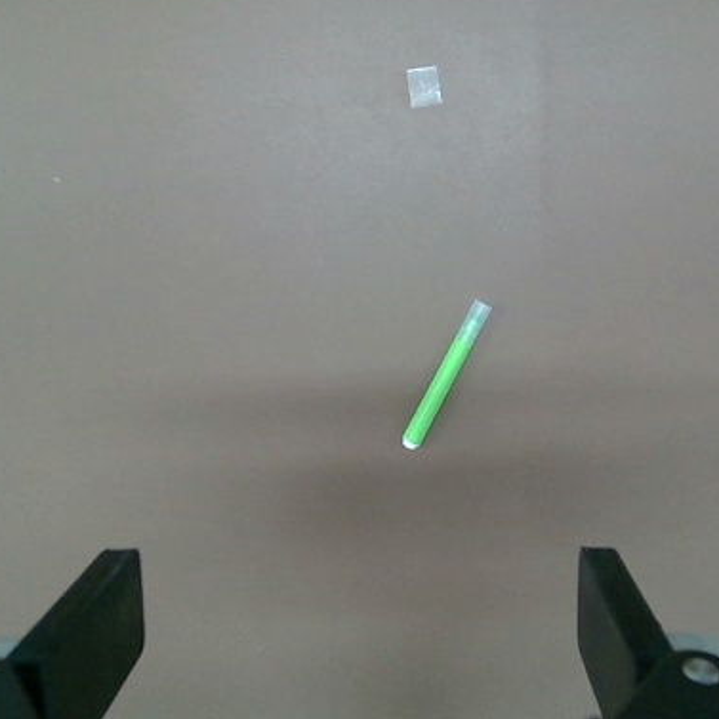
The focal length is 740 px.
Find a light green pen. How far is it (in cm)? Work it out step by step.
Location: (481, 309)
Edge pixels: (408, 446), (483, 304)
Size in the image = sqrt((483 - 408)^2 + (446 - 304)^2) = 161 px
Physical size ≈ 13.0 cm
Distance = focal length * physical size / size in the image = 740 * 13.0 / 161 = 59.8 cm
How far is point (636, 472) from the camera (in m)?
0.61
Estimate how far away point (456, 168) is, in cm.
58.7
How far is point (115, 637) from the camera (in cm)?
13.6
